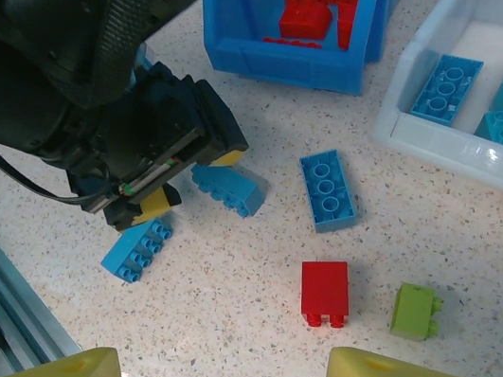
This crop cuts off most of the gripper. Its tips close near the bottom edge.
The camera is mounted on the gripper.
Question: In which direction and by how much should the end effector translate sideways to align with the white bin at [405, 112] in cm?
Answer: right by 15.2 cm

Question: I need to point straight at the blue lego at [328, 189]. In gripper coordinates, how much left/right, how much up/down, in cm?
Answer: right by 9.0 cm, then down by 3.6 cm

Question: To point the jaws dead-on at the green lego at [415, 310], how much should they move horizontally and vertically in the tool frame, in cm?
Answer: right by 12.6 cm, then down by 8.0 cm

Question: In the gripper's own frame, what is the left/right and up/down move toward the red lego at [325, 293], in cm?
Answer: right by 7.3 cm, then down by 8.3 cm

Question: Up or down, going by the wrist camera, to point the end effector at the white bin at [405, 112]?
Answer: up

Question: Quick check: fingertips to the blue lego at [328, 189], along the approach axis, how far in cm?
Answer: 22.3 cm

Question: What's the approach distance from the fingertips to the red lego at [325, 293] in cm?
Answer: 14.4 cm

